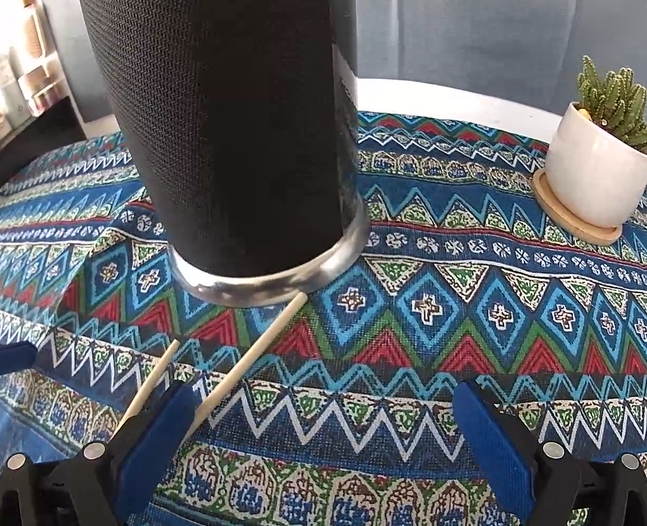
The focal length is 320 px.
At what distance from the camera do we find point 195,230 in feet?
0.420

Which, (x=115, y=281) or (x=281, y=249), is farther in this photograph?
(x=115, y=281)

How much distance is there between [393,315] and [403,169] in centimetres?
12.2

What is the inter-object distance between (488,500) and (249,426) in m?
0.094

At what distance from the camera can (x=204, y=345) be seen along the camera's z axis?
13.1cm

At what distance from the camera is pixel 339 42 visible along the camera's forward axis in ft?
0.294

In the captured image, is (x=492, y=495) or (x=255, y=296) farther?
(x=255, y=296)

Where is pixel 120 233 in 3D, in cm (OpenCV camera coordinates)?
(-13.2, -2.2, 17.9)

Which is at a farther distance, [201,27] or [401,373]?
[401,373]

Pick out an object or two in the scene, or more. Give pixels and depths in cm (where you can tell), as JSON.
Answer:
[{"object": "cup", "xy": [237, 117], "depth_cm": 9.0}, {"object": "white pot", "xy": [592, 180]}]

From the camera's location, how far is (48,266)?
17.9 cm

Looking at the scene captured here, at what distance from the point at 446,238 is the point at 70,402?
217 millimetres

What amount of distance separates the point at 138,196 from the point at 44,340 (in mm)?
118

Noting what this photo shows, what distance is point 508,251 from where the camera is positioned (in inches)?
6.19

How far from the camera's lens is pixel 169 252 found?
0.167 m

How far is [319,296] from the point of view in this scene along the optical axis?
14.6 cm

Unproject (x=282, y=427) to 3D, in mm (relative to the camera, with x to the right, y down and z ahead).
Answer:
(-15, 60, 106)

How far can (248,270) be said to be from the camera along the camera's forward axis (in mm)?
140
